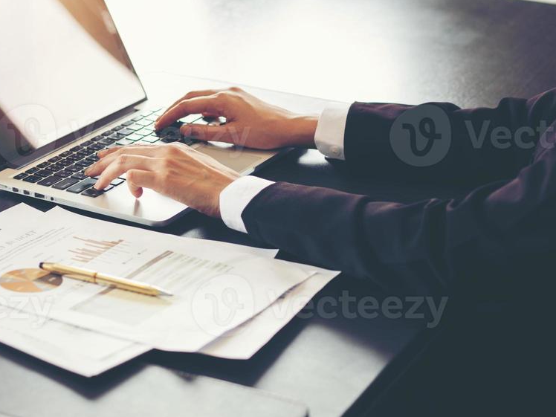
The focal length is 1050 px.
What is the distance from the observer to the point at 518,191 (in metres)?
0.98

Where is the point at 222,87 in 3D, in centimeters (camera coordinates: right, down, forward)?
(-8, -17, 148)

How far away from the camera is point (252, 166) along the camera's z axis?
1254 mm

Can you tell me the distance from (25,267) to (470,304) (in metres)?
0.43

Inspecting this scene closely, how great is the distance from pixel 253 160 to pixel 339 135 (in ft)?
0.37

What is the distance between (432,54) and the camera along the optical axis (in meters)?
1.65

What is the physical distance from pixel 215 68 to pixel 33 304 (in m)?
0.71

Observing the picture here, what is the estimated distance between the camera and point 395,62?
5.30 feet

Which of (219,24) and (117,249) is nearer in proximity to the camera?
(117,249)

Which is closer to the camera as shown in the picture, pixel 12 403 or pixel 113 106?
pixel 12 403

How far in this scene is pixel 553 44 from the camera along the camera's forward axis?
1.71m

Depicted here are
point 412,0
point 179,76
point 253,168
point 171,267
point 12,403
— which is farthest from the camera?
point 412,0

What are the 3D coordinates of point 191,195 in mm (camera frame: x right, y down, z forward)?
(-93, -14, 1126)

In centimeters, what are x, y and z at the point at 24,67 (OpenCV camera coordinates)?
(-31, -17, 129)

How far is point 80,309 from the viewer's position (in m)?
0.94

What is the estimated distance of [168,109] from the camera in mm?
1343

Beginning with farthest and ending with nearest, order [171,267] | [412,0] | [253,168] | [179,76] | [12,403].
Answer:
[412,0], [179,76], [253,168], [171,267], [12,403]

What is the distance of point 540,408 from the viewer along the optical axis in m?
1.08

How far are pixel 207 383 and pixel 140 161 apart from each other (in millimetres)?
375

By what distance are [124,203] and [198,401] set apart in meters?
0.37

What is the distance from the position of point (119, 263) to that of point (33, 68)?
0.39 meters

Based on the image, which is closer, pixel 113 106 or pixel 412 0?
pixel 113 106

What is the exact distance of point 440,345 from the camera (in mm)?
1149
